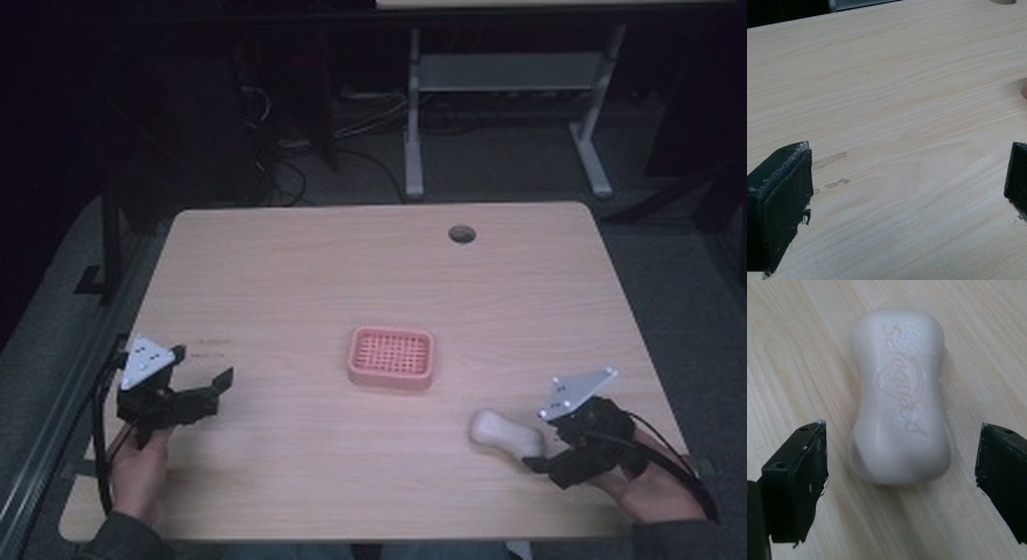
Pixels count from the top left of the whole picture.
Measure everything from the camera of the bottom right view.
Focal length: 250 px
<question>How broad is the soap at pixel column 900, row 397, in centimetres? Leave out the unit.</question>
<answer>3.9</answer>
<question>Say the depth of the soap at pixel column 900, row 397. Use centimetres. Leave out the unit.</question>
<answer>12.0</answer>
